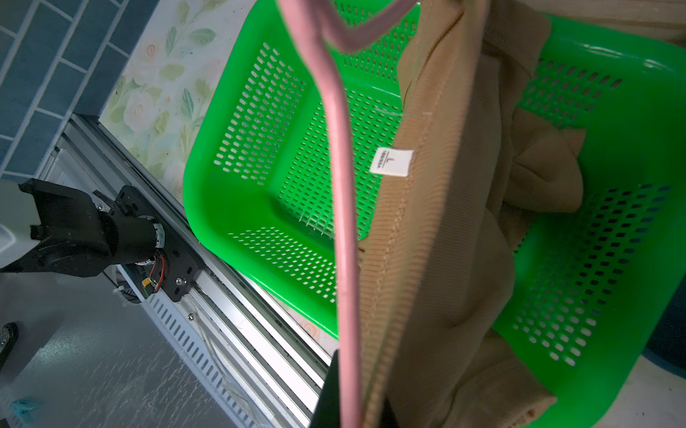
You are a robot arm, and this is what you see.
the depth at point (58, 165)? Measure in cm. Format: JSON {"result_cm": 43.9}
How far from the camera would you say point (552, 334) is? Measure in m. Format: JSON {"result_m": 0.188}
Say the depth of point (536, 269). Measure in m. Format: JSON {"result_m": 0.229}
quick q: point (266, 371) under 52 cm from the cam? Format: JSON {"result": true}
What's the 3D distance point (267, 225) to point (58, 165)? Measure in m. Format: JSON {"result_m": 0.461}
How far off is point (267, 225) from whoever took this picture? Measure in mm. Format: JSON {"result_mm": 296}
